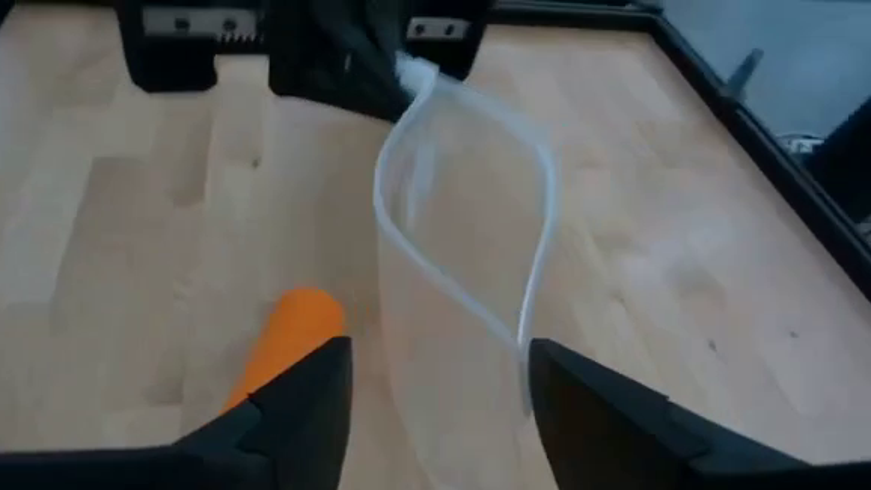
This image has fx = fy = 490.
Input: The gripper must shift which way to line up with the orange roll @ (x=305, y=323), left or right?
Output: left
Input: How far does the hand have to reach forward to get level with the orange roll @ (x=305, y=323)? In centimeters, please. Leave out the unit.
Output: 15.5
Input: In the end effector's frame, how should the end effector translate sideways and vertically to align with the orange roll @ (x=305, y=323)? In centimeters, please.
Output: left by 6.2 and down by 6.9
